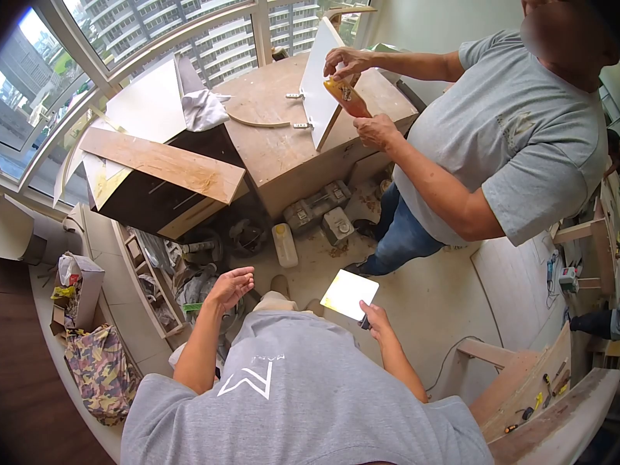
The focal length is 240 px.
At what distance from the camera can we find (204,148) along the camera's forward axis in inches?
26.59

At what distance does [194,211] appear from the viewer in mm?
1041

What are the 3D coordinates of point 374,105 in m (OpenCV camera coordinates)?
(0.273, -0.547, 0.886)

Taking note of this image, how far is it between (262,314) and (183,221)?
2.392 ft

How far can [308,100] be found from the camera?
0.838 m

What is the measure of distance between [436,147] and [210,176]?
21.35 inches

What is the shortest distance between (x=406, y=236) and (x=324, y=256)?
715 mm

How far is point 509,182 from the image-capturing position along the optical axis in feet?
0.874

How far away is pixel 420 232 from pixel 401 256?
0.193 m

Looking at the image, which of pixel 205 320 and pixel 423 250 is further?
pixel 423 250

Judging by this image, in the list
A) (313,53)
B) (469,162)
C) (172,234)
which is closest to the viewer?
(469,162)

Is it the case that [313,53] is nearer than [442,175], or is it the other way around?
[442,175]

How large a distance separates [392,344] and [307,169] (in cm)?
68.7

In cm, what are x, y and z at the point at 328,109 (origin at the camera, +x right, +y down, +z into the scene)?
(6.9, -45.4, 79.7)

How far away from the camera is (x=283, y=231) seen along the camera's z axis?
1173 millimetres

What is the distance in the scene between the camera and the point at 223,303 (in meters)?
0.510

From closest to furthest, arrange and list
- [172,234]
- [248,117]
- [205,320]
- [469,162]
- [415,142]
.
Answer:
1. [469,162]
2. [205,320]
3. [415,142]
4. [248,117]
5. [172,234]

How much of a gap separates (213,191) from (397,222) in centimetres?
58.7

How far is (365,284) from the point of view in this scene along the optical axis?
69.4cm

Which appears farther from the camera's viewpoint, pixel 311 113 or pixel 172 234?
pixel 172 234

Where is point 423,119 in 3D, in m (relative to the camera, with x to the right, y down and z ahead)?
(0.257, -0.259, 0.454)

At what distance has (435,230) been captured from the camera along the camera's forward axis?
61.4cm

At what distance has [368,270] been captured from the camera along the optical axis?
1.258m
